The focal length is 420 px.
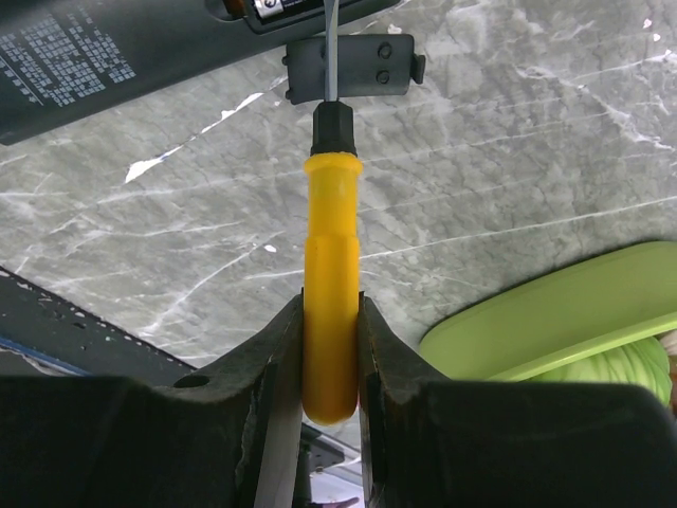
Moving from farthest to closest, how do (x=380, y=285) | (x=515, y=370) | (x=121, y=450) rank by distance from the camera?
(x=380, y=285), (x=515, y=370), (x=121, y=450)

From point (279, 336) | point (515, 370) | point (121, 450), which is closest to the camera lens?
point (121, 450)

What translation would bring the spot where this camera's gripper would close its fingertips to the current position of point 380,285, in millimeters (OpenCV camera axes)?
(30, 6, 158)

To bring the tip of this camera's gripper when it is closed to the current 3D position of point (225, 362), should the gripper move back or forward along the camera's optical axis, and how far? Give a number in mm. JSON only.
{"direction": "back", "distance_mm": 66}

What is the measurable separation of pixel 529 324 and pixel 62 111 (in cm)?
29.4

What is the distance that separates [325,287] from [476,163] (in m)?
0.155

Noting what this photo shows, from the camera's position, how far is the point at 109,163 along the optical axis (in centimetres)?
20.6

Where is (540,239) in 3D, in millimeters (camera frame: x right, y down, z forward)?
(139, -9, 296)

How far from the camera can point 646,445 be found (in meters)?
0.032

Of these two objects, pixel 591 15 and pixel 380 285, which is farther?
pixel 380 285

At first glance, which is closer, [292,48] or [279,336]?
[279,336]

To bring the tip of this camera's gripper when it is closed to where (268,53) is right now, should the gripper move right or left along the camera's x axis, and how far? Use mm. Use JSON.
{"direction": "left", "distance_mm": 28}

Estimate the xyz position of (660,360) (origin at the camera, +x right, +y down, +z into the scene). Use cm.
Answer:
(20.2, 6.9, 26.4)

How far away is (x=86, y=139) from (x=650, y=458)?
0.230 metres

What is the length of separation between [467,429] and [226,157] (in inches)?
8.05

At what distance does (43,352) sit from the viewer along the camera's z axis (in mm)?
305

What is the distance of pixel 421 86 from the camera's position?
0.200 metres

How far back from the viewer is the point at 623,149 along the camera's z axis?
24.7 centimetres

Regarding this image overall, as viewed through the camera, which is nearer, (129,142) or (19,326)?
(129,142)

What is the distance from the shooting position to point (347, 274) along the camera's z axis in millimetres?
123

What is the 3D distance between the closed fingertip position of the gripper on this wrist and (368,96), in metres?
0.108

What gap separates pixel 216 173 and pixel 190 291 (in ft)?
0.330

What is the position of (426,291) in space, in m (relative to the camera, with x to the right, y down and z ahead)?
(0.062, 0.030, 0.321)

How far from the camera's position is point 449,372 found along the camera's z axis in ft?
0.989

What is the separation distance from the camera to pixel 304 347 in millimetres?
95

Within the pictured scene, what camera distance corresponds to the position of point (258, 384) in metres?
0.074

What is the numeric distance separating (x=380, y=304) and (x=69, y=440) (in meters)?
0.298
